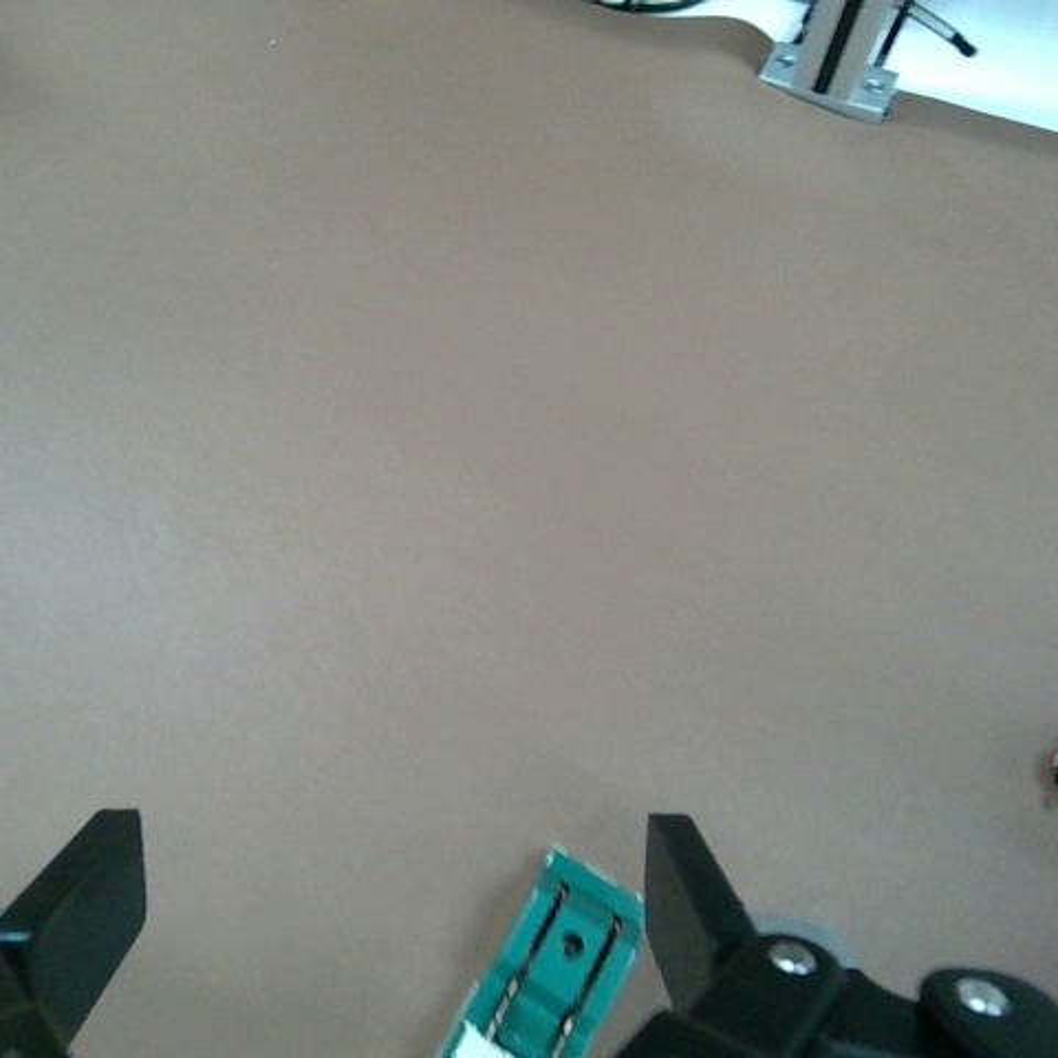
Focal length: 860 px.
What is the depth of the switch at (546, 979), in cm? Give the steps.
Actual span: about 4.2 cm
Edge pixels: (497, 952), (606, 1013)
Apparent span = sqrt((606 - 497)^2 + (1013 - 952)^2) = 125 px
Depth = focal length * actual span / apparent span = 860 * 4.2 / 125 = 28.9 cm
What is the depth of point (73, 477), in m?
0.45
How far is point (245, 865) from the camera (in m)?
0.36
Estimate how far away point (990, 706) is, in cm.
37.4
